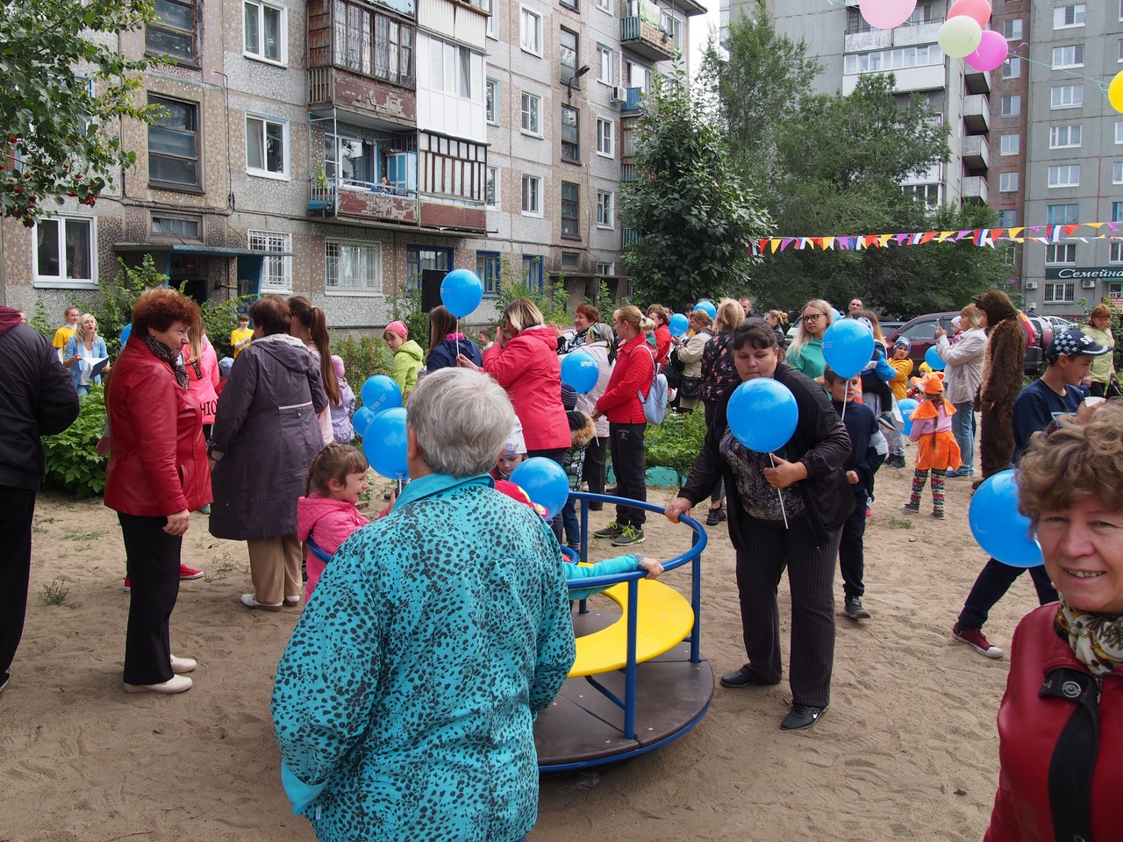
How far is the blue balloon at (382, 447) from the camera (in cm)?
445.7
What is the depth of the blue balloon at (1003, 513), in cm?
311.9
